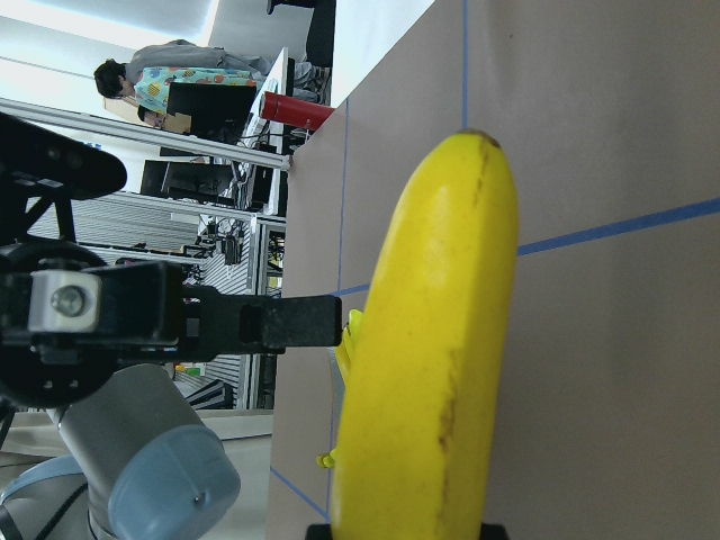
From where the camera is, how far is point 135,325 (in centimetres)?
16.6

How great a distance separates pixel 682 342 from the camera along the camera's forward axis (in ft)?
1.218

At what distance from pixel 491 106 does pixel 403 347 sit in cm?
53.7

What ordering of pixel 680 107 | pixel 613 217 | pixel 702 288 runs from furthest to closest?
pixel 613 217 > pixel 680 107 > pixel 702 288

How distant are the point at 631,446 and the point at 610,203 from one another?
0.197 m

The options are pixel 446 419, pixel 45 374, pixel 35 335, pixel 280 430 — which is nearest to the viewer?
pixel 446 419

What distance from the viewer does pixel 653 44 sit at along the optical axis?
0.418m

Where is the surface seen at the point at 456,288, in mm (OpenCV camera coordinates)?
(25, 5, 134)

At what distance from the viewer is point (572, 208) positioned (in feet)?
1.569

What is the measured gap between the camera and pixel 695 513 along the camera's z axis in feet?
1.151

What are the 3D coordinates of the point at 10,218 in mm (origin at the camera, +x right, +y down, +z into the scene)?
(-179, -25, 265)

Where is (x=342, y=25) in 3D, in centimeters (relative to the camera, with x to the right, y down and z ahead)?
(-4.9, -66.8, 142.6)

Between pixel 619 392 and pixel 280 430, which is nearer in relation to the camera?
pixel 619 392

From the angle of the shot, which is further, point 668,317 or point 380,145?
point 380,145

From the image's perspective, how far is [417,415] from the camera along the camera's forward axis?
12.8cm

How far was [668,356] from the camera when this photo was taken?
38.0cm

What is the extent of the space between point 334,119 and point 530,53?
60.8 centimetres

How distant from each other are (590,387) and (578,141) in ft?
0.729

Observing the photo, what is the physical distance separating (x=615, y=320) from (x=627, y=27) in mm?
250

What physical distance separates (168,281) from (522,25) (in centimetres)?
54.0

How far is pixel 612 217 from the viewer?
437 millimetres

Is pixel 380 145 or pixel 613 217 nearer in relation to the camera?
pixel 613 217

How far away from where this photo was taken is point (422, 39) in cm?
77.8
